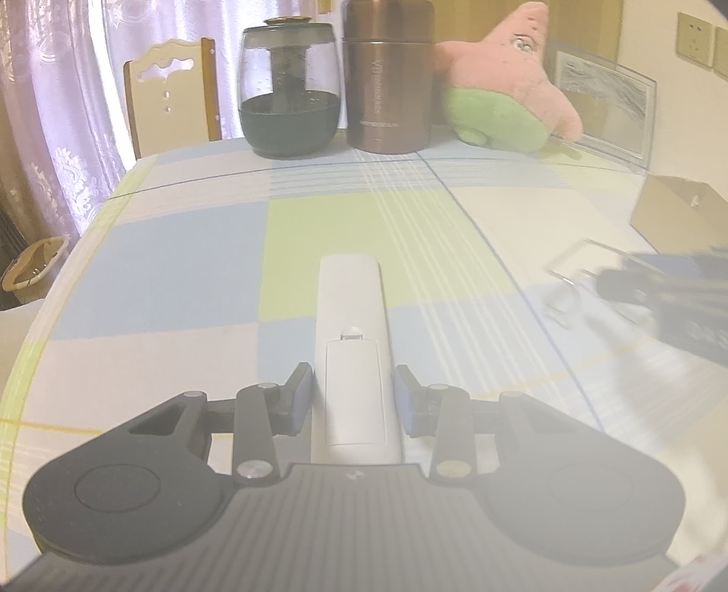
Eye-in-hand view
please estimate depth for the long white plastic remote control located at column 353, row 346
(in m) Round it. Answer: 0.16 m or so.
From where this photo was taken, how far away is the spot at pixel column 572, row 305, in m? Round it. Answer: It's 0.20 m away.
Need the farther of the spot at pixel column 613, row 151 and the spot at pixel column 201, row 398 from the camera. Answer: The farther one is the spot at pixel column 613, row 151.
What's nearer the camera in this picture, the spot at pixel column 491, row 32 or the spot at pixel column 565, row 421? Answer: The spot at pixel column 565, row 421, by the look of it.
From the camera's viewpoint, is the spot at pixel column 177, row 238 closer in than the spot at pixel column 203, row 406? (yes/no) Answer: No.
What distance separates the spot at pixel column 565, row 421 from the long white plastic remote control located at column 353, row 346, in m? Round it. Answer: Looks like 0.10 m.
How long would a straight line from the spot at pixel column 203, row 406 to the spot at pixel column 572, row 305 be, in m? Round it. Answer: The distance is about 0.23 m.
